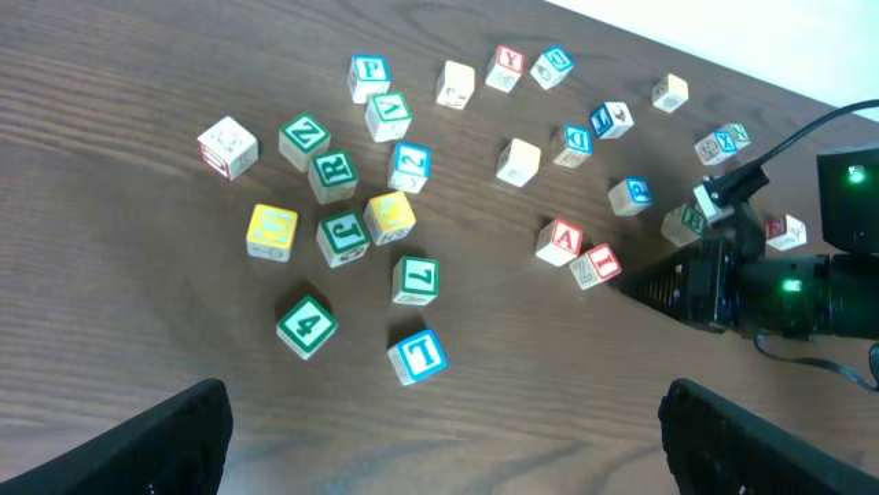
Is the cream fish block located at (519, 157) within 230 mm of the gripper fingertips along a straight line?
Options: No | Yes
No
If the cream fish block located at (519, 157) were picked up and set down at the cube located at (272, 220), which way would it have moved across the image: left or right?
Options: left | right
left
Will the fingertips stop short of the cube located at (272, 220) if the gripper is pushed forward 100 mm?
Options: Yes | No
Yes
